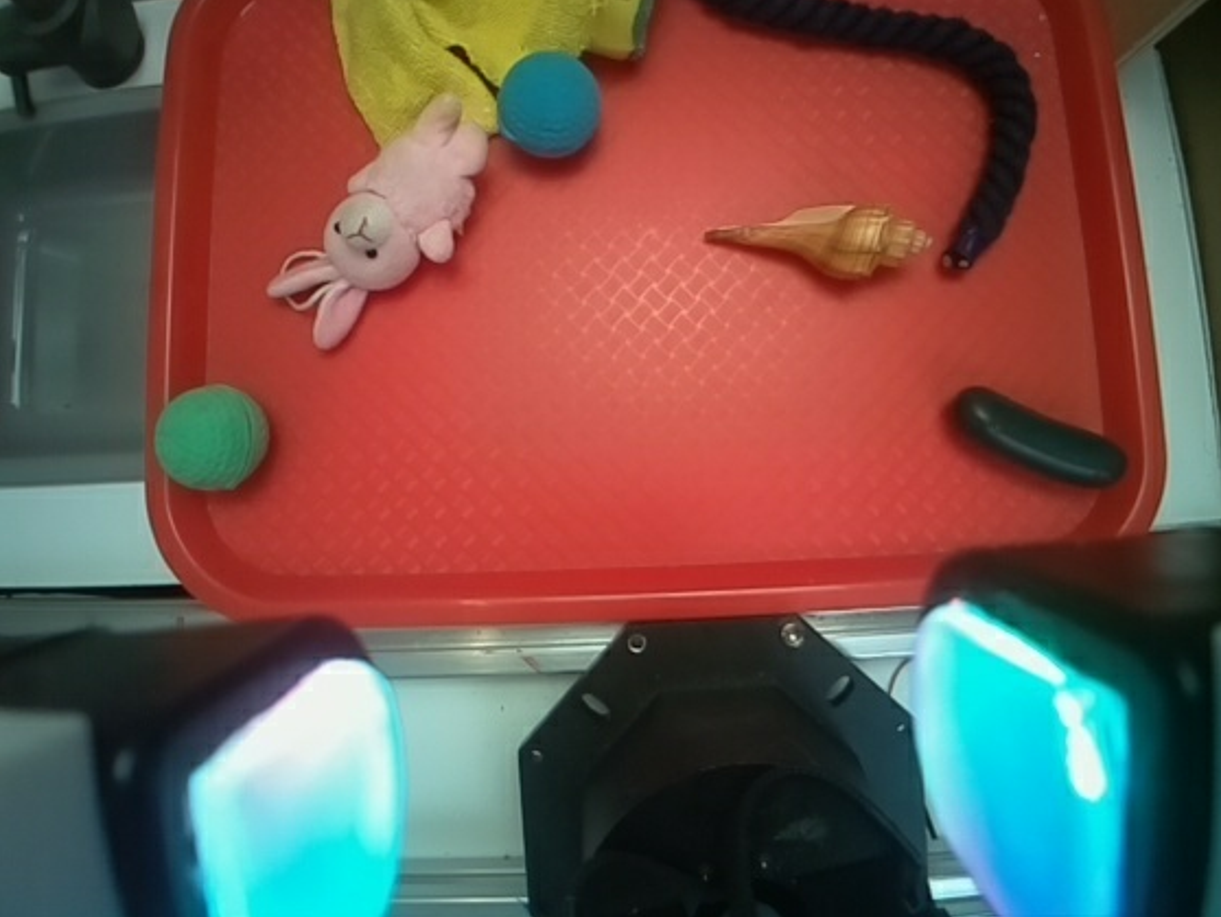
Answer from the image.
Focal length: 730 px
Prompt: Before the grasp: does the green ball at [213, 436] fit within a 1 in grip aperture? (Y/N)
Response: N

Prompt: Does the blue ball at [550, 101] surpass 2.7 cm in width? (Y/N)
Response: Y

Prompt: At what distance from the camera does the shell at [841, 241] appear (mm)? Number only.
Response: 276

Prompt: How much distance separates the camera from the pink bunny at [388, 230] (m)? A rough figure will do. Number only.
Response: 0.27

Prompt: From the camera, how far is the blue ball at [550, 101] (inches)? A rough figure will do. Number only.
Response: 10

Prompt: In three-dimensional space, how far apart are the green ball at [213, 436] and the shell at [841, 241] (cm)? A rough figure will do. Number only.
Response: 24

